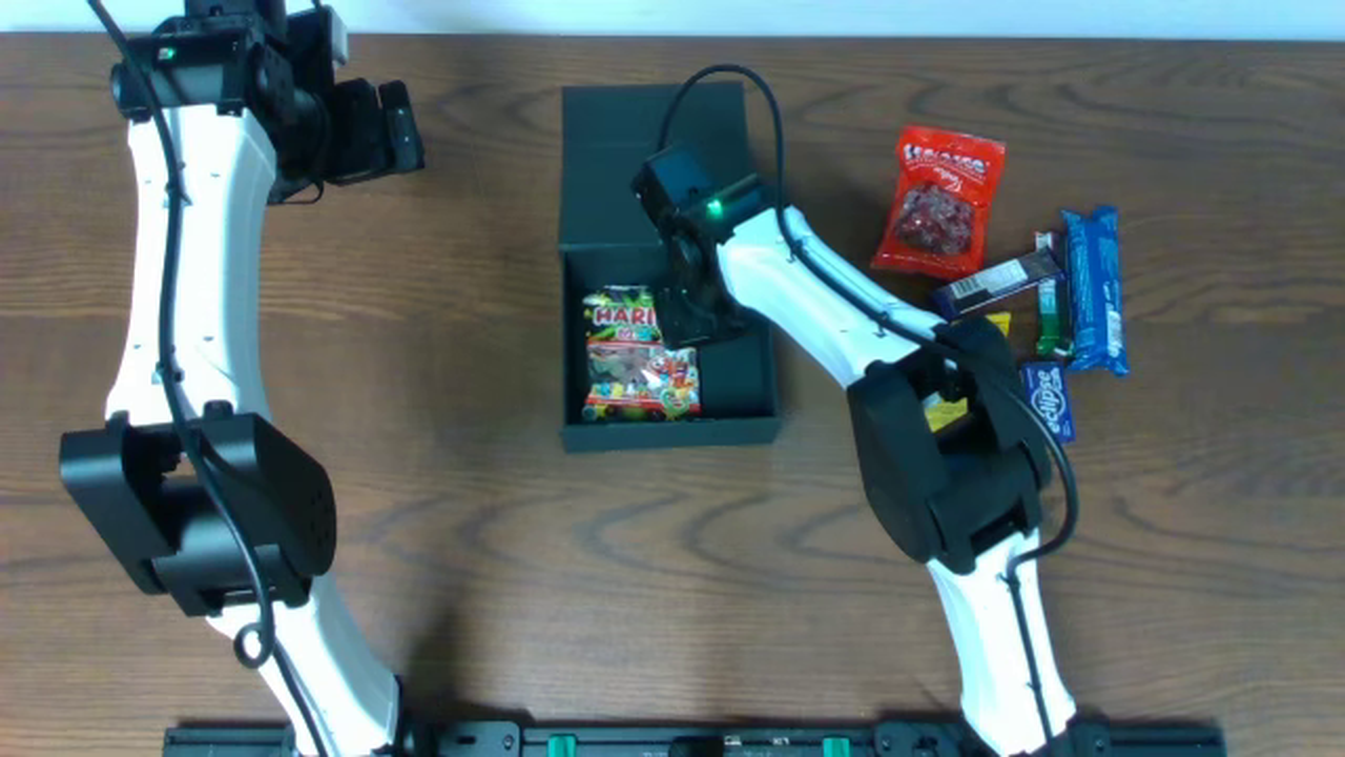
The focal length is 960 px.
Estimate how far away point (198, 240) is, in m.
0.486
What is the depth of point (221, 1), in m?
0.578
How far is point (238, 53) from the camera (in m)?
0.524
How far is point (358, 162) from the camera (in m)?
0.701
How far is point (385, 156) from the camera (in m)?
0.701
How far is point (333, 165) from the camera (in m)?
0.696
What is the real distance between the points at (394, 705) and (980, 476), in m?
0.440
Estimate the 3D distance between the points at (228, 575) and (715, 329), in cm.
46.3
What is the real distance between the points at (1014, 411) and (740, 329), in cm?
34.4
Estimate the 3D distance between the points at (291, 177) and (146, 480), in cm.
28.9
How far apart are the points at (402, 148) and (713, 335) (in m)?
0.305
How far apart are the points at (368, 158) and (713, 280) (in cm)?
26.7
